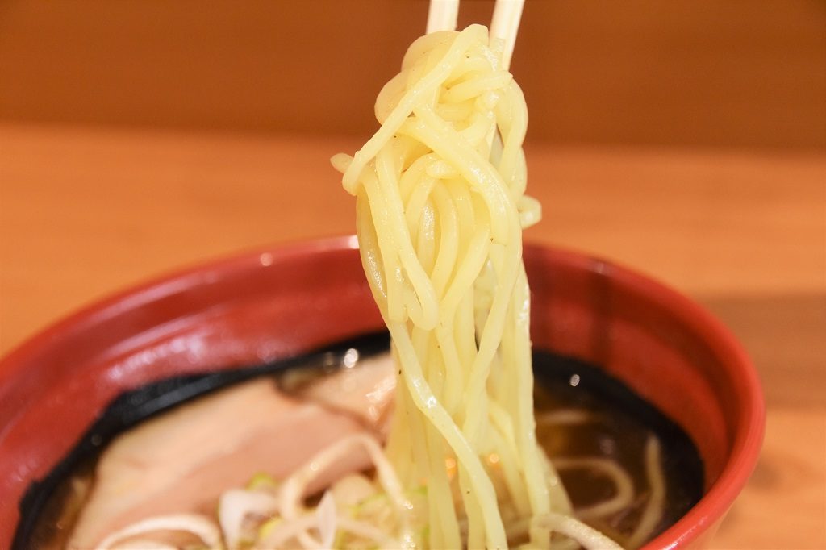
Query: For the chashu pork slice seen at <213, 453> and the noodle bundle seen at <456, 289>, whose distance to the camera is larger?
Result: the chashu pork slice
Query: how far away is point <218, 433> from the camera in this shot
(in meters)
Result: 0.303 meters
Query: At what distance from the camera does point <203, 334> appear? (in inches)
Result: 12.3 inches
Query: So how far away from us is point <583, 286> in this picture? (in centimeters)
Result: 30.1 centimeters
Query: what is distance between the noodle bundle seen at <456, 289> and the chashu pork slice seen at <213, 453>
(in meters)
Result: 0.094 meters
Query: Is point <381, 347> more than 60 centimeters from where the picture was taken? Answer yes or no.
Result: no
